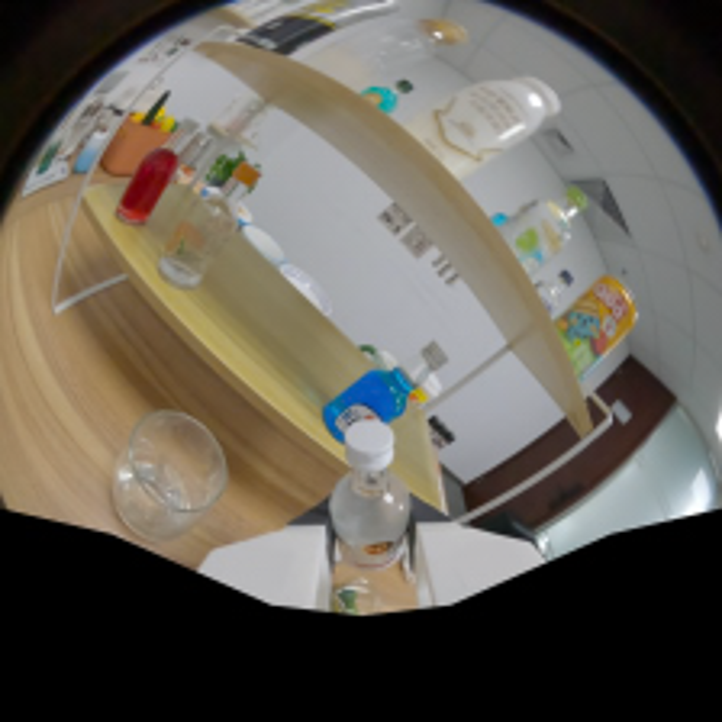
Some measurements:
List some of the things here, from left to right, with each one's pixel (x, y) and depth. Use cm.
clear drinking glass: [172, 468], 17.4 cm
clear glass bottle: [207, 224], 14.3 cm
blue bottle: [378, 394], 19.0 cm
clear plastic bottle: [539, 230], 13.3 cm

